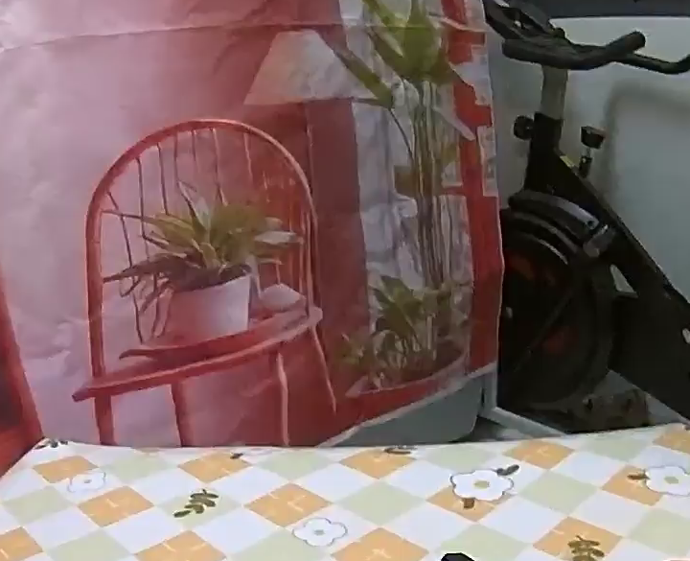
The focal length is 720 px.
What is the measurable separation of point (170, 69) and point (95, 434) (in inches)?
21.72

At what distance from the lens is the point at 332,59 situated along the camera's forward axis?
3.927 ft

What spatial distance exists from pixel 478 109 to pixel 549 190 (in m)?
0.25

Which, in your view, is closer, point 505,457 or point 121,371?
point 505,457

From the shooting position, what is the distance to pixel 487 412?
1666mm

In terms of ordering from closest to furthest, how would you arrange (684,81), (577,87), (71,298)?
1. (71,298)
2. (684,81)
3. (577,87)

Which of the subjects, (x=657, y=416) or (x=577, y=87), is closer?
(x=657, y=416)

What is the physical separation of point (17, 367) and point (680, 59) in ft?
4.83

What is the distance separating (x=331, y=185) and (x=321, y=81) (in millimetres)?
181

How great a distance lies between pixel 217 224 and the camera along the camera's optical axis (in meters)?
1.09

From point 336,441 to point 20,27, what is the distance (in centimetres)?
90.0

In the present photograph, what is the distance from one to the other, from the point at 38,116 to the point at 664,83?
4.500 feet

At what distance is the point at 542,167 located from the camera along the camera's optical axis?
5.104 feet

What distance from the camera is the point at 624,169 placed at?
5.545 ft

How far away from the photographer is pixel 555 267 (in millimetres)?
1558

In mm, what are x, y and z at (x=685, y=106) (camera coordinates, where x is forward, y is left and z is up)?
(1524, -811, 424)

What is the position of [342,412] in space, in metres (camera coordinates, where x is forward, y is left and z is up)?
(1.326, 0.003, -0.244)

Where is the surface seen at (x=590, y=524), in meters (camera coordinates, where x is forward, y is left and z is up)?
(0.549, -0.211, -0.190)

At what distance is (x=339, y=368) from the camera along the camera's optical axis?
1.31 meters

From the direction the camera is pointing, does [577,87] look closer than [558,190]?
No

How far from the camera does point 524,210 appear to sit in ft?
5.25

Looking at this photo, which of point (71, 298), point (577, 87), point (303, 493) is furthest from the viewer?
point (577, 87)

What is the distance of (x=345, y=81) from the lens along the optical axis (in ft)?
4.02
